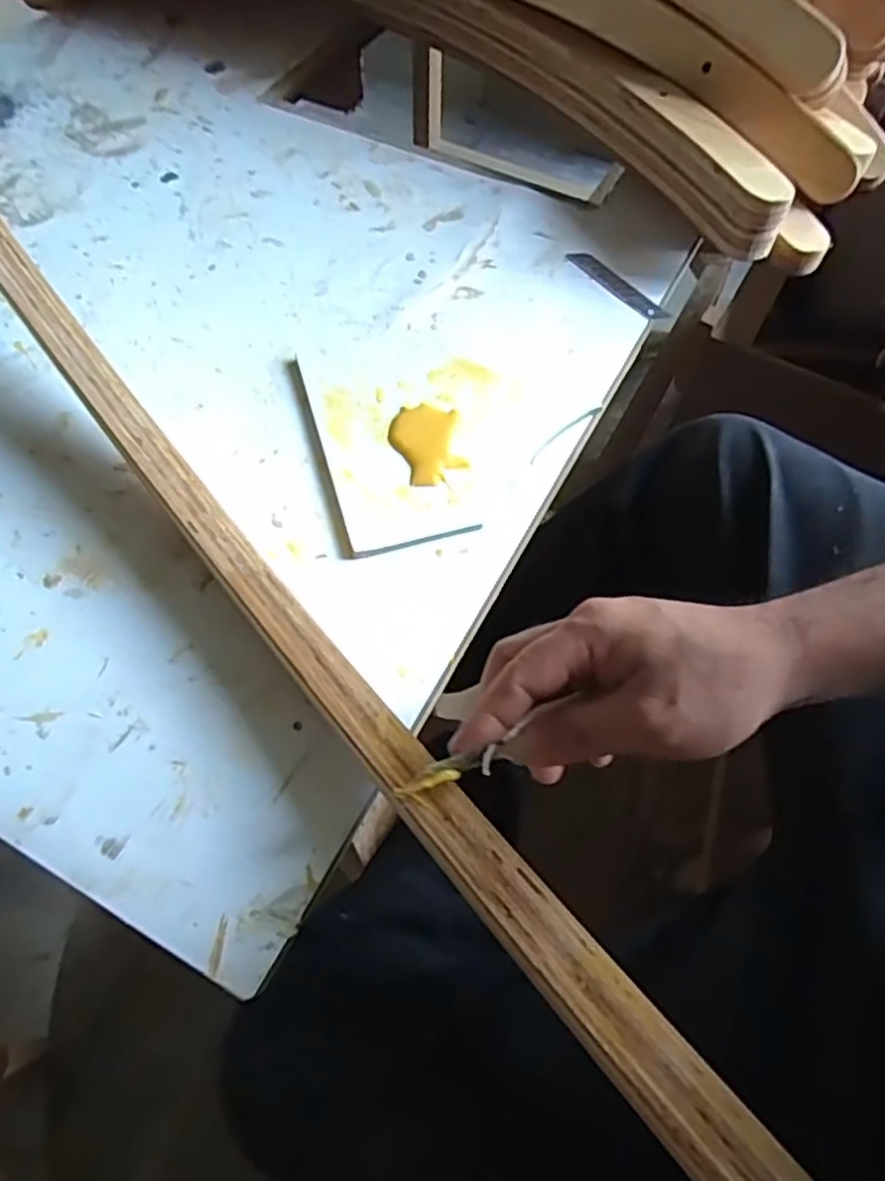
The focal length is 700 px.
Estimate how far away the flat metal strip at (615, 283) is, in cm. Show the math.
Endpoints: (572, 253), (659, 318)
Actual span ≈ 8.9 cm
Apparent span = √((659 - 572)² + (318 - 253)²) = 109 px
Distance = focal length × actual span / apparent span = 700 × 8.9 / 109 = 57.2 cm
